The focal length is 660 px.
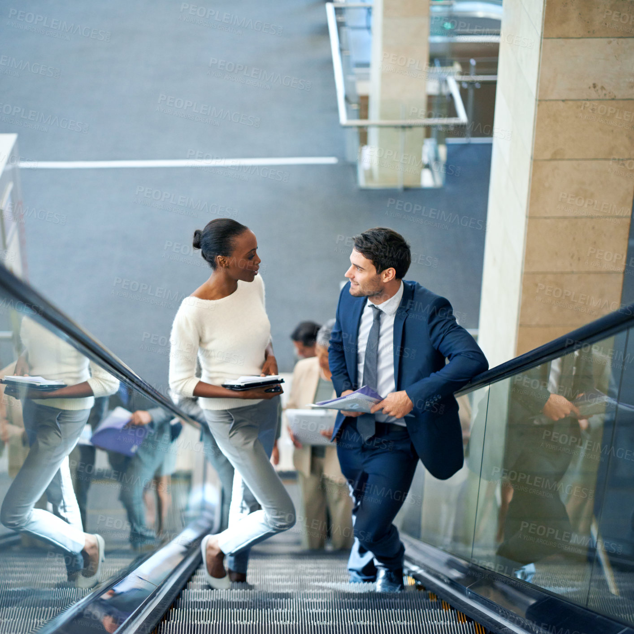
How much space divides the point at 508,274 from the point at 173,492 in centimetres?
294

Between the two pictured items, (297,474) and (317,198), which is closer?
(297,474)

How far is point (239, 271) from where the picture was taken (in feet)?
10.7

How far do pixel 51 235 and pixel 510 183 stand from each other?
7.37m

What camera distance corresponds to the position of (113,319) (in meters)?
8.79

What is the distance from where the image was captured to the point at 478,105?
11.4m

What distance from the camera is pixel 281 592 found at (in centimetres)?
349

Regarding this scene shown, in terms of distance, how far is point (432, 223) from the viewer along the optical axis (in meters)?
9.98

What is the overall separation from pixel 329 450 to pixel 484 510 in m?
1.82

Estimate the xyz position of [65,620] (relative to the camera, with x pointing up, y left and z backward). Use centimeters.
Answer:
(-105, 87, -229)

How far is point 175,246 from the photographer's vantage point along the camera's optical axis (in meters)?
9.74

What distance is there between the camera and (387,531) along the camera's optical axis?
3.66 metres

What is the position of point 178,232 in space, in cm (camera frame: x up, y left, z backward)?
(127, 208, -997)

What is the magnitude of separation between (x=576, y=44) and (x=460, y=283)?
5007mm

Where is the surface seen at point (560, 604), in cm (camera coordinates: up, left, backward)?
(-116, -98, -267)

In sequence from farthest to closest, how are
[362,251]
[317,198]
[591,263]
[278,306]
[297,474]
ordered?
1. [317,198]
2. [278,306]
3. [297,474]
4. [591,263]
5. [362,251]

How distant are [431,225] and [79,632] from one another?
27.6ft

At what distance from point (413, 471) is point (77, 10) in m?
15.7

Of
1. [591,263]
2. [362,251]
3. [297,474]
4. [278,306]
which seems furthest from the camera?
[278,306]

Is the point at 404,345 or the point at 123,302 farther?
the point at 123,302

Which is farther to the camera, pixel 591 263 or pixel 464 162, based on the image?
pixel 464 162

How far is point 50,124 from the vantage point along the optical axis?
1212cm

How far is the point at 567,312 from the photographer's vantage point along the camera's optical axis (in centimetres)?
477
